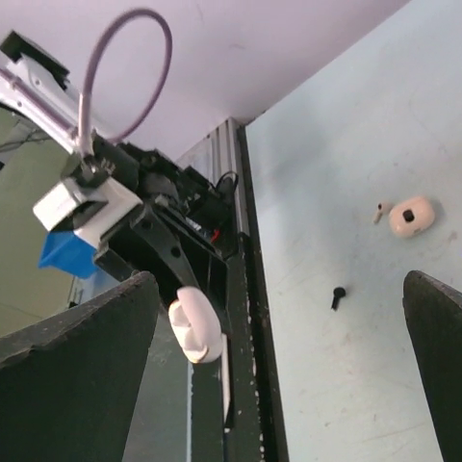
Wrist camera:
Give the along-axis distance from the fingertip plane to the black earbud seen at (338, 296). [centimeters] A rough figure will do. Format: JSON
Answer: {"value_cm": 19}
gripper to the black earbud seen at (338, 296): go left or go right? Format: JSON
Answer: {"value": "right"}
